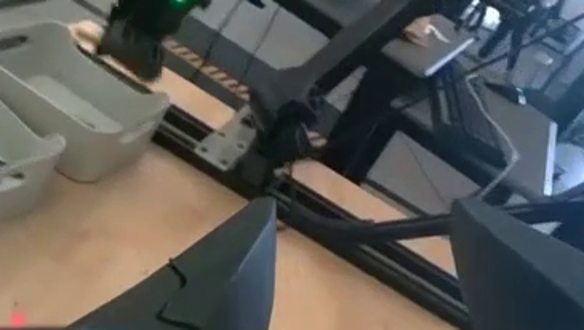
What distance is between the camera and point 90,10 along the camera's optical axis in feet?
8.879

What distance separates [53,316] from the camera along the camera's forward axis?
1.493ft

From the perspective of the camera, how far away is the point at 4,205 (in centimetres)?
48.6

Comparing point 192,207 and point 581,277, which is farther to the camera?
point 192,207

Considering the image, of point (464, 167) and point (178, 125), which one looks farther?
point (464, 167)

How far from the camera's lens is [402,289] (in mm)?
679

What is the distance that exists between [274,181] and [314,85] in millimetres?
149

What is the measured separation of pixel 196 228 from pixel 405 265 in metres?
0.288

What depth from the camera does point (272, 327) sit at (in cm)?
54.9

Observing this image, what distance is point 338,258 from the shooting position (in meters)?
0.679

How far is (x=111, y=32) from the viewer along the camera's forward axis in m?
0.462

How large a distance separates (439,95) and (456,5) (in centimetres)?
52.2

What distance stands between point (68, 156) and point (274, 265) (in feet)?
1.694

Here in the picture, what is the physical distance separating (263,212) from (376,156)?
40.04 inches

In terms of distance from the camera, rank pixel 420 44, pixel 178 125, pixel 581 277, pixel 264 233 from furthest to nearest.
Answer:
pixel 420 44
pixel 178 125
pixel 264 233
pixel 581 277

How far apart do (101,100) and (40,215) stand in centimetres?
20.4

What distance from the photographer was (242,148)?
2.382ft

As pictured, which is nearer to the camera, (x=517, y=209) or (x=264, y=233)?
(x=264, y=233)

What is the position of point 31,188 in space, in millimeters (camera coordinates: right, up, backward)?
(-244, -21, -499)

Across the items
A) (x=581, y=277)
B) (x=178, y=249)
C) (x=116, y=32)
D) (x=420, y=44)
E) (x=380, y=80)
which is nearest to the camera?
(x=581, y=277)

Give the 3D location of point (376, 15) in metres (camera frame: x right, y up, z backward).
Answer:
(0.104, 0.183, -0.617)

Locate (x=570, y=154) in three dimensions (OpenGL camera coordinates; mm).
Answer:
(1861, 68, -3352)

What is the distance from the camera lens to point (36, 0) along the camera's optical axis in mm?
2529
